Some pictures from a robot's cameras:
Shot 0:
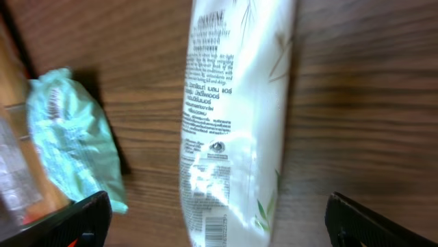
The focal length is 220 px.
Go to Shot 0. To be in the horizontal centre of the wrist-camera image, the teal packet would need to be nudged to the right.
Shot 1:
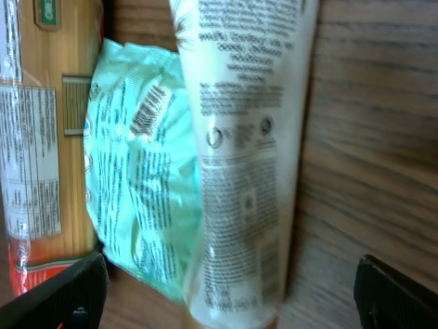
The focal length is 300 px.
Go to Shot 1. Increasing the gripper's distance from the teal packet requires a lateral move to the right.
